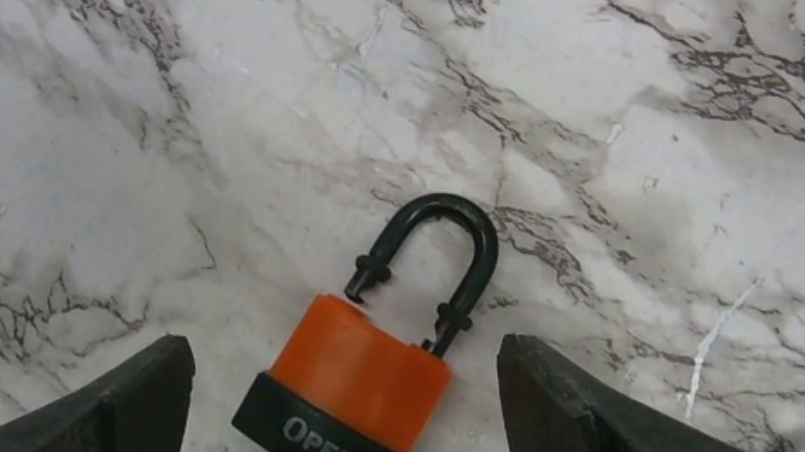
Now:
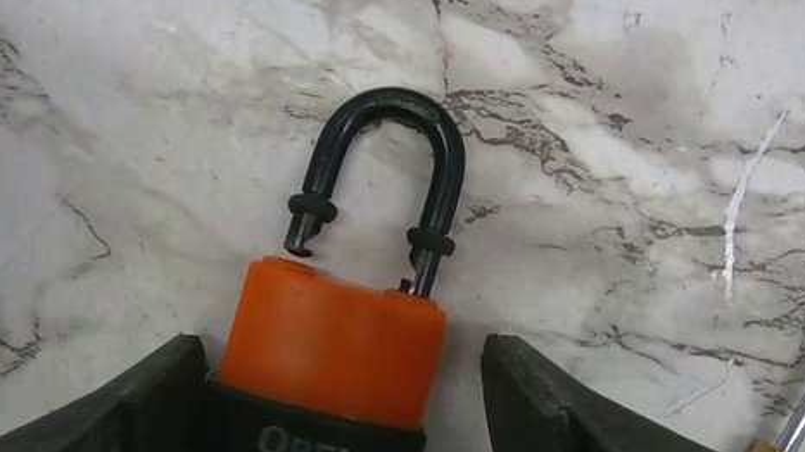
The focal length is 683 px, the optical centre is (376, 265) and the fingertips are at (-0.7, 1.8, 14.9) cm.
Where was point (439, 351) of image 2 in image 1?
[439, 399]
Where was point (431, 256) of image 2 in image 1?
[450, 327]
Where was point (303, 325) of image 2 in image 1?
[342, 350]
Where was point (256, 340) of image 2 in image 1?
[304, 352]
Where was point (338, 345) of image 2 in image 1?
[363, 372]
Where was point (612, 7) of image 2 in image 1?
[637, 170]
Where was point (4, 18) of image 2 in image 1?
[187, 81]
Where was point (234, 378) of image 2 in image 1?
[280, 375]
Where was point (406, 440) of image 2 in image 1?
out of view
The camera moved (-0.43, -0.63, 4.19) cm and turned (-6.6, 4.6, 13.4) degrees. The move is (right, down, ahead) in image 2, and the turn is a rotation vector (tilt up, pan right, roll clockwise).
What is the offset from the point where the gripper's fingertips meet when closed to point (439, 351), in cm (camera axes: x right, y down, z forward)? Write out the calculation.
Match in image 1: (439, 399)
Lens distortion: small
With the camera's turn undone = (439, 399) rotated by (6.6, -4.6, -13.4) degrees = (404, 307)
Disparity in y = 307 - 351 = -44 px
Pixels from centre = 307 - 265 = 42 px
Depth = (focal length * move down - pixels from centre * move ahead) / disparity = (683 * (-0.63) - 42 * 4.19) / (-44) = (-430.29 - 175.98) / (-44) = -606.27 / (-44) = 13.8 cm
Right of the camera = (x - centre x) * depth / focal length = (439 - 376) * 13.8 / 683 = 1.3 cm
Down from the camera = (y - centre y) * depth / focal length = (351 - 265) * 13.8 / 683 = 1.7 cm
Offset = (right, down, depth) - fingertips = (1.3, 1.7, 13.8) - (-0.7, 1.8, 14.9) = (2.0, -0.1, -1.1) cm
Between the fingers? yes
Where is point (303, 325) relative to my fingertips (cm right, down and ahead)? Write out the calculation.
Match in image 1: (342, 350)
Lens distortion: small
With the camera's turn undone = (342, 350) rotated by (6.6, -4.6, -13.4) degrees = (299, 284)
Disparity in y = 284 - 325 = -41 px
Pixels from centre = 284 - 265 = 19 px
Depth = (focal length * move down - pixels from centre * move ahead) / disparity = (683 * (-0.63) - 19 * 4.19) / (-41) = (-430.29 - 79.61) / (-41) = -509.9 / (-41) = 12.4 cm
Right of the camera = (x - centre x) * depth / focal length = (303 - 376) * 12.4 / 683 = -1.3 cm
Down from the camera = (y - centre y) * depth / focal length = (325 - 265) * 12.4 / 683 = 1.1 cm
Offset = (right, down, depth) - fingertips = (-1.3, 1.1, 12.4) - (-0.7, 1.8, 14.9) = (-0.6, -0.7, -2.5) cm
Between the fingers? no
